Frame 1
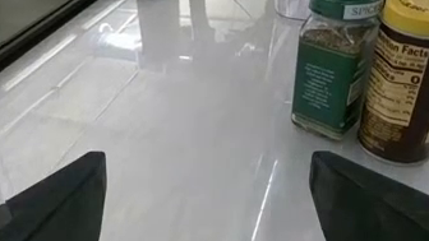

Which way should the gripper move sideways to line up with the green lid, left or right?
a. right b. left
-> a.
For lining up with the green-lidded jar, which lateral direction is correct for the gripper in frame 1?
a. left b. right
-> b.
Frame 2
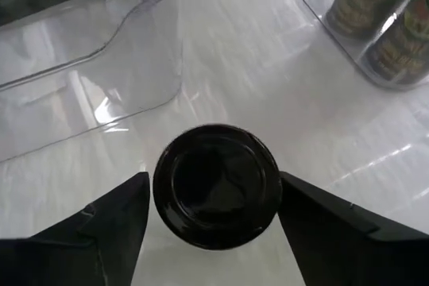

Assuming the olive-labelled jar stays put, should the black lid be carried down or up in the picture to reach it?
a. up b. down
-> a.
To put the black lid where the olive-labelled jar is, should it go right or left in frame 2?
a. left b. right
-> b.
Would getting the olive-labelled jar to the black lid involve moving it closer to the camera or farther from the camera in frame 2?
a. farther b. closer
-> b.
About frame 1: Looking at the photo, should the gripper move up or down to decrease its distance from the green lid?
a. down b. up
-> b.
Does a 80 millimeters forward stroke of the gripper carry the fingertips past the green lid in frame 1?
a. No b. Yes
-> a.
